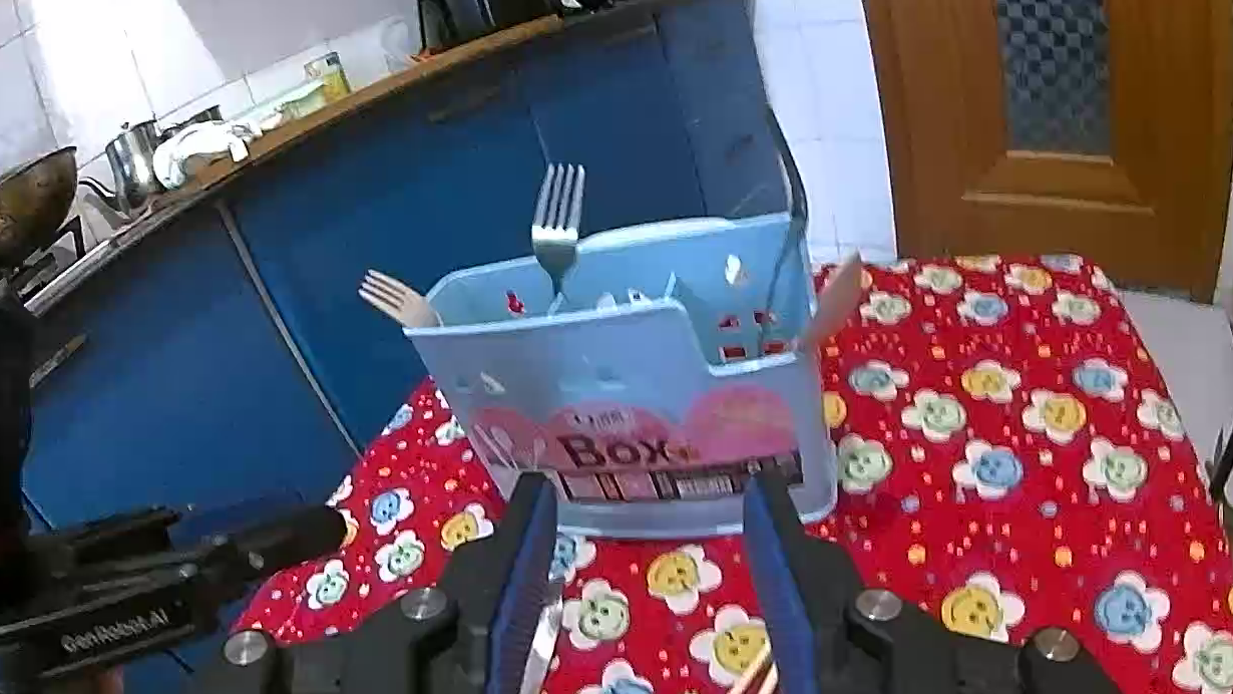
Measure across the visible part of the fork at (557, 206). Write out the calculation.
Actual size ≈ 5.9 cm
Edges: (550, 277), (562, 165)
Apparent size = sqrt((562 - 550)^2 + (277 - 165)^2) = 113 px
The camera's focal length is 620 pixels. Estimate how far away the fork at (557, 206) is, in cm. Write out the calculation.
Distance from the camera = focal length * actual size / apparent size = 620 * 5.9 / 113 = 32.4 cm
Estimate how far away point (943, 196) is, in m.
1.334
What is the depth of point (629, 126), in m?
1.069
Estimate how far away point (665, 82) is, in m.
1.131
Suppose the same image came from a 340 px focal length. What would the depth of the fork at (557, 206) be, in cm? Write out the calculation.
Distance from the camera = focal length * actual size / apparent size = 340 * 5.9 / 113 = 17.8 cm
